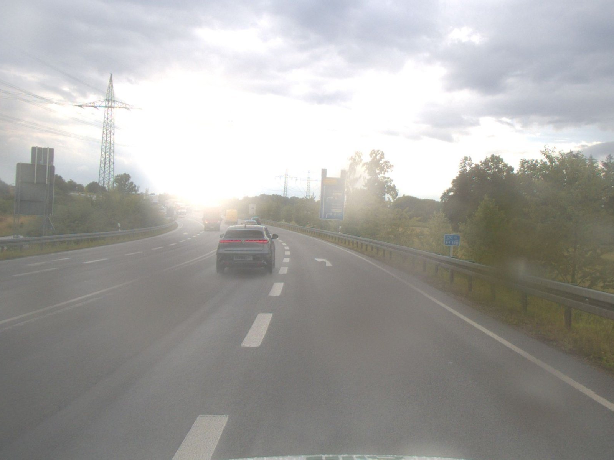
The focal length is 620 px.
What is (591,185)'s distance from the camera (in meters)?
24.3

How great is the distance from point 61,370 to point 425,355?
415 centimetres

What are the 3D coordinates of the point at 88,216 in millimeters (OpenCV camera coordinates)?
(-20443, -1248, 58450)

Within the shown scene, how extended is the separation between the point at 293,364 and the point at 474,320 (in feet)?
14.3

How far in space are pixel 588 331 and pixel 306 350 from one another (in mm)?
4290

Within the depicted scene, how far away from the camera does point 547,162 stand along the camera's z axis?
2610 centimetres

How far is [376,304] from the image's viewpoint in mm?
12312

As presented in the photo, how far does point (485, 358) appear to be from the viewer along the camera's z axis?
7.26 meters

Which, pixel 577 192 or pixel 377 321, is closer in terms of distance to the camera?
pixel 377 321

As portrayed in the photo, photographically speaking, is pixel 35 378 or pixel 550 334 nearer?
pixel 35 378

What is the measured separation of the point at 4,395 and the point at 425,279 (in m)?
14.0

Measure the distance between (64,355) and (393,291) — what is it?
859 cm

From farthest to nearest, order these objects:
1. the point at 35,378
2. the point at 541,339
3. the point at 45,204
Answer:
the point at 45,204
the point at 541,339
the point at 35,378

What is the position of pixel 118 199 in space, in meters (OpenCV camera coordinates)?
(-24.09, -3.75, 79.62)

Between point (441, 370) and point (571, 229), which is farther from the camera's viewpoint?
point (571, 229)

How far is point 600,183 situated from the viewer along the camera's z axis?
2408 cm

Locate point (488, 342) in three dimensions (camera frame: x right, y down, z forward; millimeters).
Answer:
(2452, 1459, 8330)

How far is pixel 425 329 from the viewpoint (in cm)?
934

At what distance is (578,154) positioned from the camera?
80.9 ft

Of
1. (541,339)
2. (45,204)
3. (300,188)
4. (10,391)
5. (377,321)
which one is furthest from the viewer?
(300,188)

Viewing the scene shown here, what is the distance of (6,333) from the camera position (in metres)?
9.09

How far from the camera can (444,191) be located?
1973cm

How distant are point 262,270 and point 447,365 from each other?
11.9 metres
